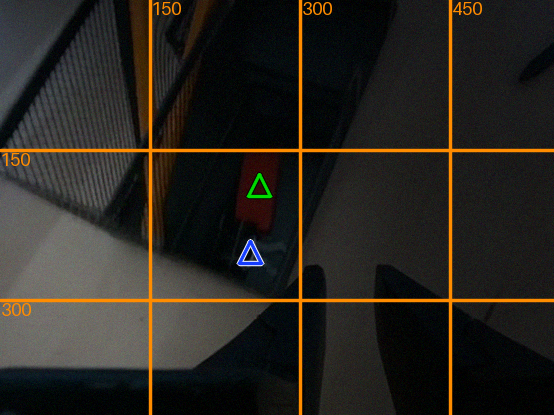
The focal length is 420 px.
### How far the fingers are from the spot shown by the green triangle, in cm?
about 13.3 centimetres

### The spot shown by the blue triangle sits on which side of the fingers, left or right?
left

